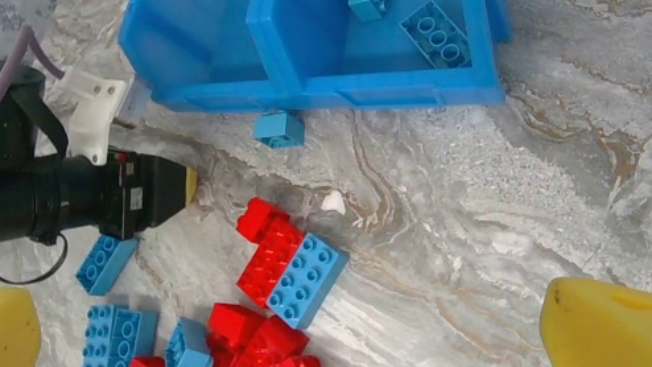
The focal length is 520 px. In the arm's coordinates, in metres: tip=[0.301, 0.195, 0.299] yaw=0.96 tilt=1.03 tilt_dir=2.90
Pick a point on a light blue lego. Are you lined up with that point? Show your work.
Light blue lego: pixel (316, 266)
Going straight down, the gripper lands at: (533, 352)
Error right in the image ≈ -0.133 m
Error up in the image ≈ 0.063 m
Image right, in the arm's axes = (cos(yaw), sin(yaw)) = (cos(0.96), sin(0.96)) = (0.574, 0.819)
Image up, in the arm's axes = (-sin(yaw), cos(yaw)) = (-0.819, 0.574)
Move = error right × image right + error up × image up = -0.133 × (0.574, 0.819) + 0.063 × (-0.819, 0.574) = (-0.128, -0.073) m
Goal = tip + move = (0.301, 0.195) + (-0.128, -0.073) = (0.173, 0.122) m
Distance to move = √((-0.128)² + (-0.073)²) = 0.147 m
Lined up (within 0.02 m)? 0.147 ≥ 0.02, so no
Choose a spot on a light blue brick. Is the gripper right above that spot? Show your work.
Light blue brick: pixel (186, 351)
Going straight down, the gripper lands at: (533, 352)
Error right in the image ≈ -0.223 m
Error up in the image ≈ 0.006 m
Image right, in the arm's axes = (cos(yaw), sin(yaw)) = (cos(0.96), sin(0.96)) = (0.574, 0.819)
Image up, in the arm's axes = (-sin(yaw), cos(yaw)) = (-0.819, 0.574)
Move = error right × image right + error up × image up = -0.223 × (0.574, 0.819) + 0.006 × (-0.819, 0.574) = (-0.133, -0.179) m
Goal = tip + move = (0.301, 0.195) + (-0.133, -0.179) = (0.168, 0.016) m
Distance to move = √((-0.133)² + (-0.179)²) = 0.223 m
Lined up (within 0.02 m)? 0.223 ≥ 0.02, so no
